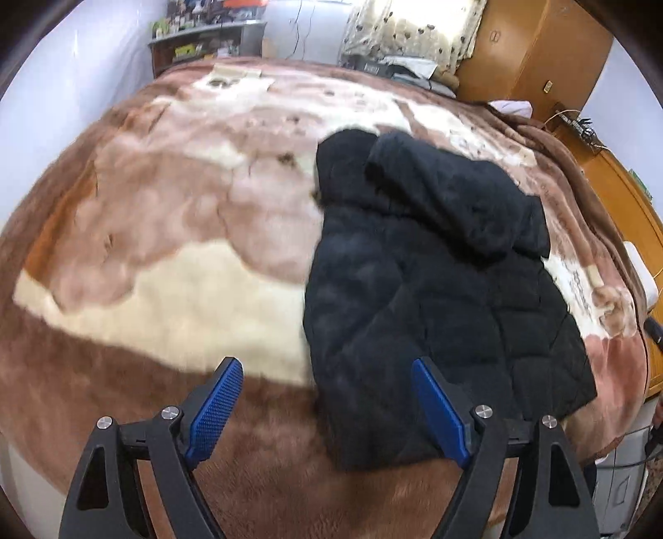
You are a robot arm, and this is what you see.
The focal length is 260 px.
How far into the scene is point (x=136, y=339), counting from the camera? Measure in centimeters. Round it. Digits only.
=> 23
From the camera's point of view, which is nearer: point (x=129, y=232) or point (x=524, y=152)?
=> point (x=129, y=232)
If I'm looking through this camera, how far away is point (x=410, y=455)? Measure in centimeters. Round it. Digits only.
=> 20
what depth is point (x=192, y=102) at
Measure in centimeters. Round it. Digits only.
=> 49
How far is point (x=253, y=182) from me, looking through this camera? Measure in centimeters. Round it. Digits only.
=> 38
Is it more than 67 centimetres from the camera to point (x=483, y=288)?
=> No
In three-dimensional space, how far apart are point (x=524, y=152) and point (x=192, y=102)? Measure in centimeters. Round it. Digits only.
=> 117
